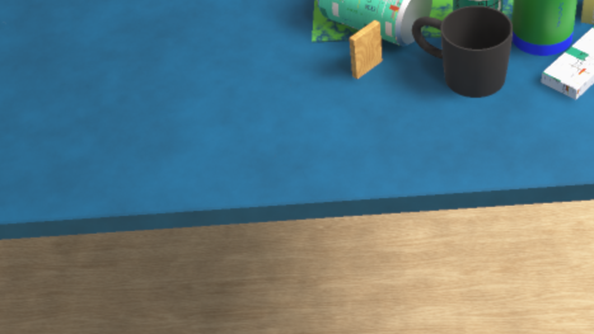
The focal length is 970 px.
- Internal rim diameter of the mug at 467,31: 68 millimeters
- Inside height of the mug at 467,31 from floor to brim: 64 millimeters
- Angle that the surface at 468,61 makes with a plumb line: 3 degrees
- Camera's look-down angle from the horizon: 47 degrees
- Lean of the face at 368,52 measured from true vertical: 0 degrees
